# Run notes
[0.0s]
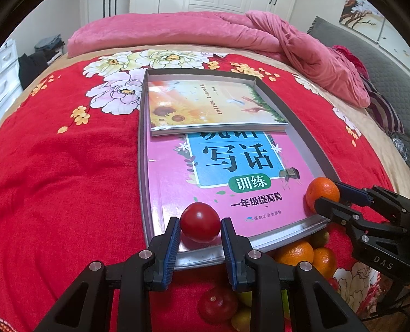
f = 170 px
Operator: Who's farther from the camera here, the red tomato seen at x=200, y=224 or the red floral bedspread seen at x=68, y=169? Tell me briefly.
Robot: the red floral bedspread
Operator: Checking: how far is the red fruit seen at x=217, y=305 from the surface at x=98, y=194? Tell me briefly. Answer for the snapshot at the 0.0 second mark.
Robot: 0.145 m or so.
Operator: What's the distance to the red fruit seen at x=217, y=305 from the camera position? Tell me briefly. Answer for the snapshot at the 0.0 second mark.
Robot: The depth is 0.090 m.
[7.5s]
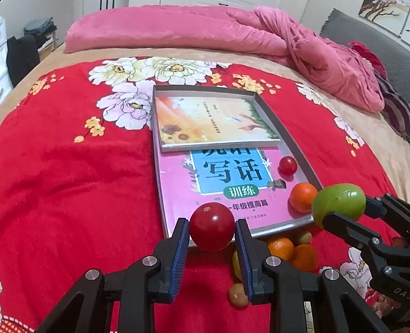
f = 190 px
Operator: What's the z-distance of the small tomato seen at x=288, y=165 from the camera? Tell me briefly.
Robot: Approximately 0.276 m.
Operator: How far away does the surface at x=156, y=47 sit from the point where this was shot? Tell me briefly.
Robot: Approximately 0.577 m.
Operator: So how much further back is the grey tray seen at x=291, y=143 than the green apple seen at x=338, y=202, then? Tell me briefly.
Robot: 0.184 m farther.
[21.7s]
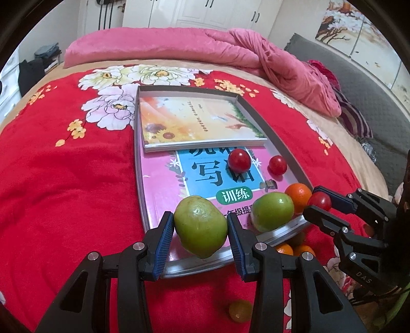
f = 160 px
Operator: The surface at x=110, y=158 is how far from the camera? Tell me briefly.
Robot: Approximately 0.169 m.
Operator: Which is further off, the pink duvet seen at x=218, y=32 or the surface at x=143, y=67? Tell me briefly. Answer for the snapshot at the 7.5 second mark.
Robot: The more distant is the pink duvet seen at x=218, y=32.
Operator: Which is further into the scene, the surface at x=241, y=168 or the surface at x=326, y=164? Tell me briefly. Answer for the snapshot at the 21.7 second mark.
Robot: The farther one is the surface at x=326, y=164.
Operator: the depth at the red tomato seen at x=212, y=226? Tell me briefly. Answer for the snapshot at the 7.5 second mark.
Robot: 0.109 m or so.
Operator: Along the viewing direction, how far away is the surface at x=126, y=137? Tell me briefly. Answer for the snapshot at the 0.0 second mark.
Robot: 0.180 m, roughly.
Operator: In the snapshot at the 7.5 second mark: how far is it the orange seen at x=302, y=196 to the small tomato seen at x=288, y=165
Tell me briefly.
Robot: The distance is about 0.065 m.
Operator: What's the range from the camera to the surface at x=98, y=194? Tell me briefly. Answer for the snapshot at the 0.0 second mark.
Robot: 0.141 m, roughly.
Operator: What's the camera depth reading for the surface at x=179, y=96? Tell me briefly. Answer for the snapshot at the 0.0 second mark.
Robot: I'd estimate 0.239 m.
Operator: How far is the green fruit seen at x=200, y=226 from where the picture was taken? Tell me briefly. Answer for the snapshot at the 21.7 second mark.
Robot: Around 0.099 m.
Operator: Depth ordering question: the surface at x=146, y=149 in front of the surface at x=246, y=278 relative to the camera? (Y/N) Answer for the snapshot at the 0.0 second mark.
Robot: N.
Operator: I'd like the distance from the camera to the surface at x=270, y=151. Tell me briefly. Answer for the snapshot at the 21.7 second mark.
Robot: About 0.258 m from the camera.
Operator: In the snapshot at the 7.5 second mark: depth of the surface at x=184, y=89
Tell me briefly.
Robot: I'd say 0.360 m.
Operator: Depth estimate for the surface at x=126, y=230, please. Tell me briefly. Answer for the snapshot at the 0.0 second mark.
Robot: 0.126 m, roughly.
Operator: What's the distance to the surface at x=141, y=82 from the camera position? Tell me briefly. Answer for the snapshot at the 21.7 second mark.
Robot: I'd estimate 0.293 m.
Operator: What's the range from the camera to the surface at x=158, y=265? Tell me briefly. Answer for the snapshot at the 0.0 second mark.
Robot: About 0.066 m from the camera.
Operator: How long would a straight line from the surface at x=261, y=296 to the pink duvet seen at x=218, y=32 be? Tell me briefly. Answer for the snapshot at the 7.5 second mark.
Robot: My estimate is 0.784 m.
